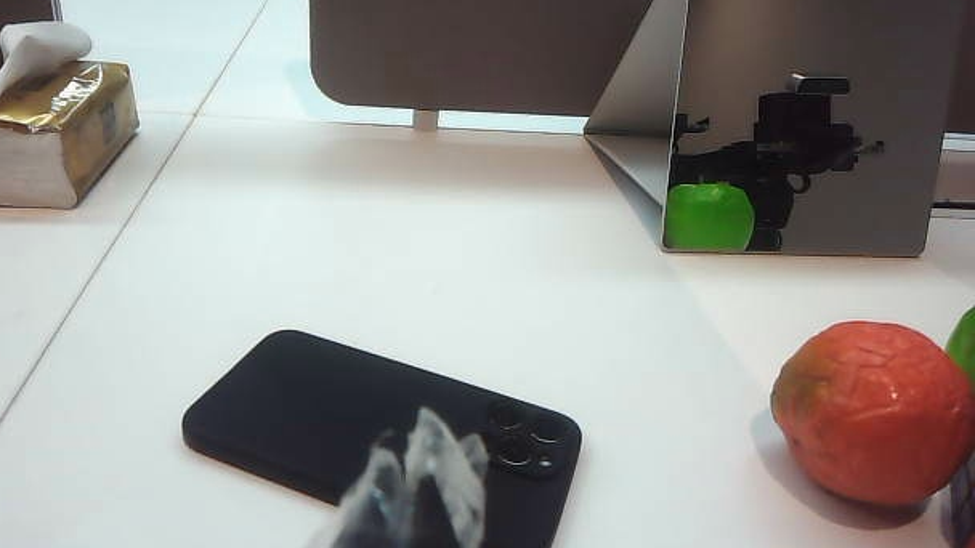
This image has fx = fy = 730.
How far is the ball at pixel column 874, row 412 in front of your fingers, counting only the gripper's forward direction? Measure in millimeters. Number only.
144
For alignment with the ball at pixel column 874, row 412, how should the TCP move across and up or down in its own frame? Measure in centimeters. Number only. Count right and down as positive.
[+16.1, +12.6]
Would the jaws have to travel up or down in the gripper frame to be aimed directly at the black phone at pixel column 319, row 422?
down
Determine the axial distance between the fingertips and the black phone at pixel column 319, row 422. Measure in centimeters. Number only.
16.4
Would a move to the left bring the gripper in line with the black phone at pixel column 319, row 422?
yes
